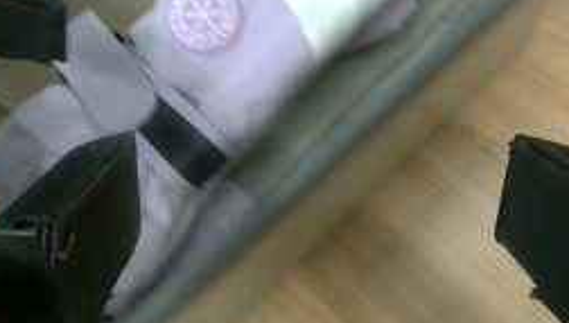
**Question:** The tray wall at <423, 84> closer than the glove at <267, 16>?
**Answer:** yes

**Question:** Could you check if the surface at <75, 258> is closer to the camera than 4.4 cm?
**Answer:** no

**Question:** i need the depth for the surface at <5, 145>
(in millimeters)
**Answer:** About 197 mm from the camera.

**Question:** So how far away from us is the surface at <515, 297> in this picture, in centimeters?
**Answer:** I'd say 19.8 cm.

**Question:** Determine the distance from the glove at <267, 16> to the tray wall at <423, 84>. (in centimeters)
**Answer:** Roughly 7.1 cm in a straight line.

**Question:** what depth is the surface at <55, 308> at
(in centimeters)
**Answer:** Somewhere near 6.7 cm.

